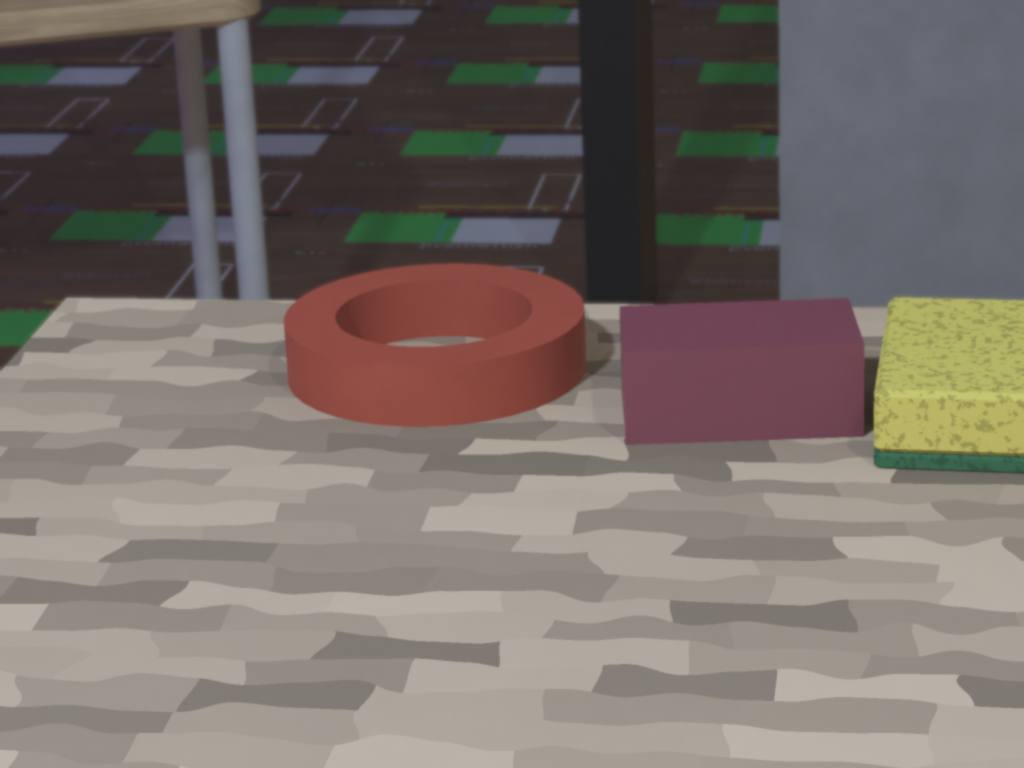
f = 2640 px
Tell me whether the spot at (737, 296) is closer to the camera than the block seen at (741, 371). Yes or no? no
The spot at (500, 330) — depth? about 1.046 m
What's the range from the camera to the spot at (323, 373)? about 0.978 m
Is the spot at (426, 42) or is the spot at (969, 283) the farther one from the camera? the spot at (426, 42)
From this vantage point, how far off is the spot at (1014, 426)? about 0.900 m
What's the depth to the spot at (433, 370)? about 0.960 m
